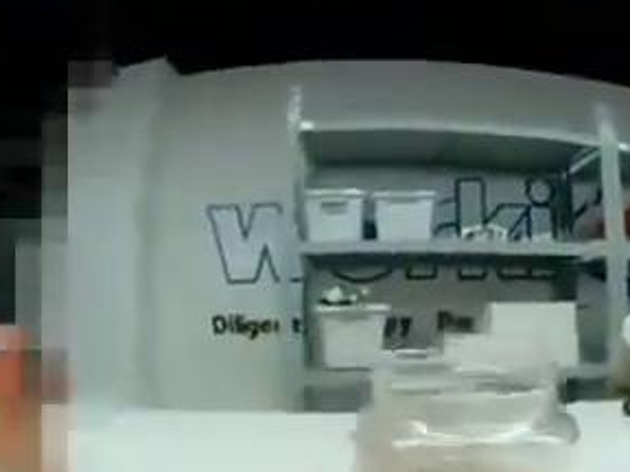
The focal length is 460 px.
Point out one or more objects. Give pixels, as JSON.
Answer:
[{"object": "shelf rack", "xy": [449, 237]}]

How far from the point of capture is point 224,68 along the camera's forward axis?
9.455ft

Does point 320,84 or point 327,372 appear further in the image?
point 320,84

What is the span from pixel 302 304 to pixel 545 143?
1.499 m

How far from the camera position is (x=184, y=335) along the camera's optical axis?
2.591 metres

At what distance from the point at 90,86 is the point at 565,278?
3224 millimetres

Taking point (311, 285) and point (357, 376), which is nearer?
point (357, 376)

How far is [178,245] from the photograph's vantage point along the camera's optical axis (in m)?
2.684

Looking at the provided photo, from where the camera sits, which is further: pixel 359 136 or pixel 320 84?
pixel 320 84

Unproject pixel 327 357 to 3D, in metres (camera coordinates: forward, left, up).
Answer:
(1.916, -0.045, -0.511)

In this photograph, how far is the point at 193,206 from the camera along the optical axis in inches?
106.84

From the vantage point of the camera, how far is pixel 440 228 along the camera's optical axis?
248.9 centimetres

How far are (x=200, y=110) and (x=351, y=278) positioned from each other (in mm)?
1447

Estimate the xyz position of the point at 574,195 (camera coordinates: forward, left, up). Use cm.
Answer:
(240.6, -148.4, 29.2)

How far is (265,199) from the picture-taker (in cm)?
266.9

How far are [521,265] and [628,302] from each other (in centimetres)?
68.4

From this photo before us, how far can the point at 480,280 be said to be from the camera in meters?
2.414

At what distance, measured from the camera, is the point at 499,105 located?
2.613m
